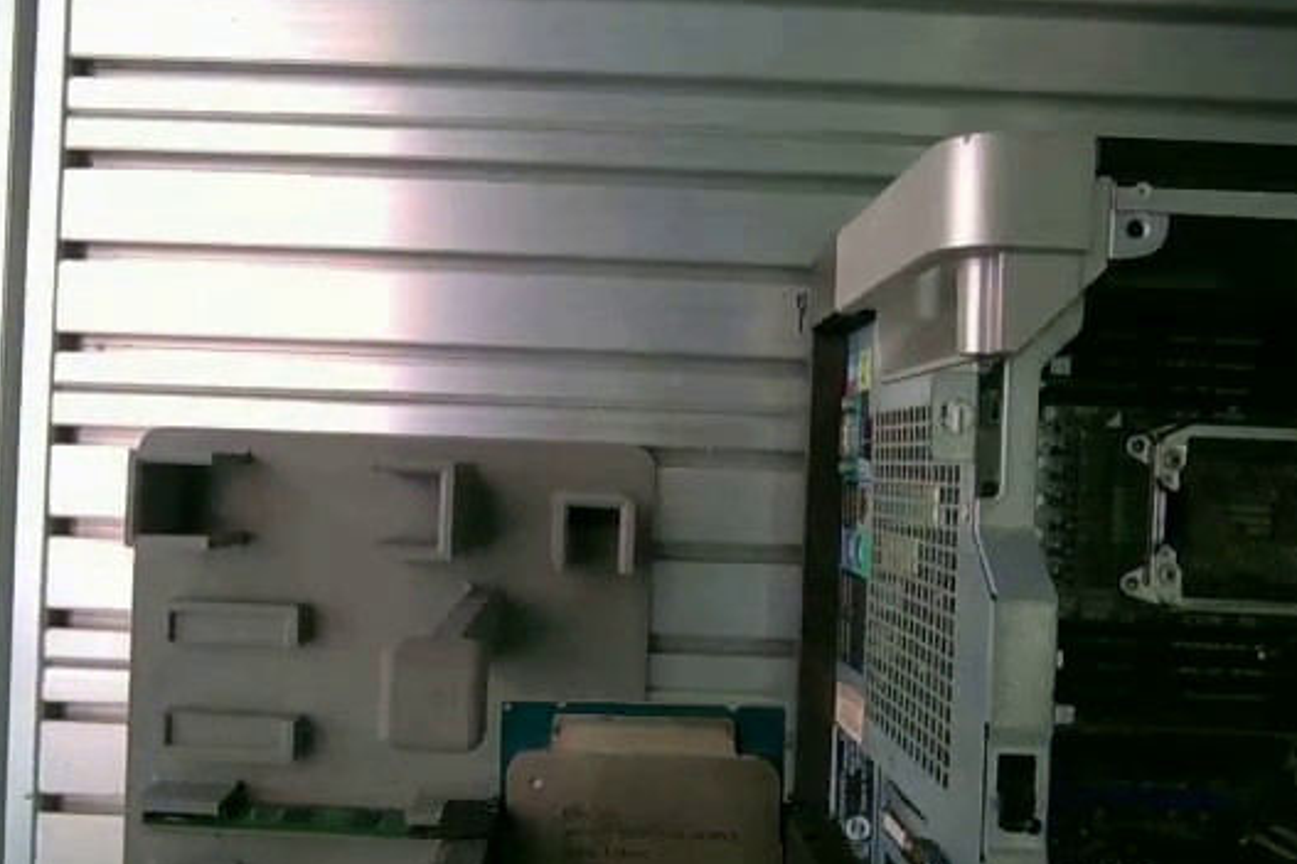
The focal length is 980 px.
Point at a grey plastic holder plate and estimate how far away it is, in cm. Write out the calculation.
Location: (348, 599)
Endpoints: (131, 674), (645, 683)
Span in the image = sqrt((645 - 131)^2 + (683 - 674)^2) = 514 px
Real span ≈ 21.8 cm
Depth = focal length * real span / span in the image = 980 * 21.8 / 514 = 41.6 cm
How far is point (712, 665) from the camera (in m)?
0.418
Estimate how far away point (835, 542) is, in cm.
39.9
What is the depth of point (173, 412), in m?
0.422
